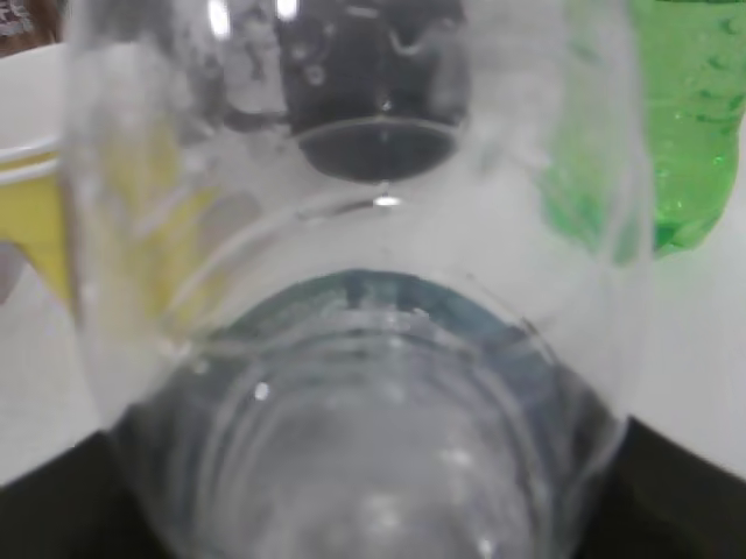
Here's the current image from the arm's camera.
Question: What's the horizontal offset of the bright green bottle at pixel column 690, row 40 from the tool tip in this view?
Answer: Right 3.2 inches.

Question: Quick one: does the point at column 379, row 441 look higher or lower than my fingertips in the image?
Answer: Lower.

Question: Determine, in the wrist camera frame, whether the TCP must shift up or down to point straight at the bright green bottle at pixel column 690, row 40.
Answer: Up.

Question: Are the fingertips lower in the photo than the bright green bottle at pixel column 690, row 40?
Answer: Yes.

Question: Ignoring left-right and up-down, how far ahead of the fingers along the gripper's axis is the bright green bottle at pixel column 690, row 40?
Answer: Around 2.1 inches.

